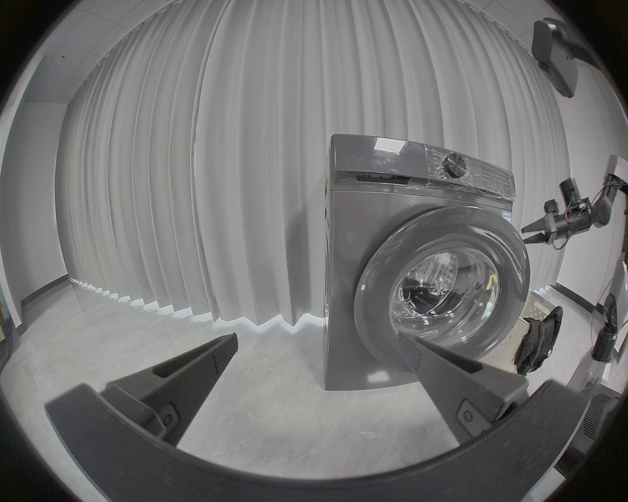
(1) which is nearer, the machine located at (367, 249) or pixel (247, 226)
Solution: the machine located at (367, 249)
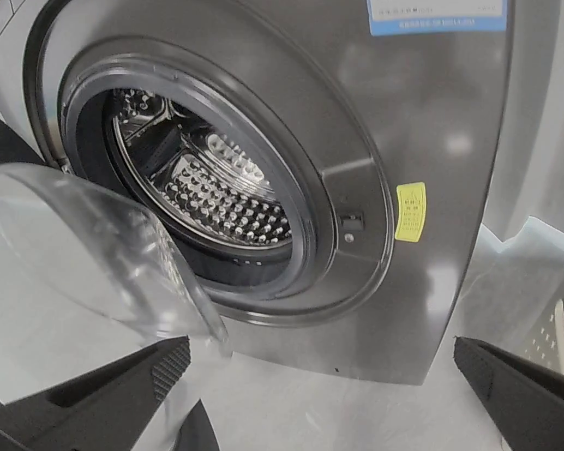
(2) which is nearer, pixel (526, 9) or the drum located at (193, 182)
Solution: pixel (526, 9)
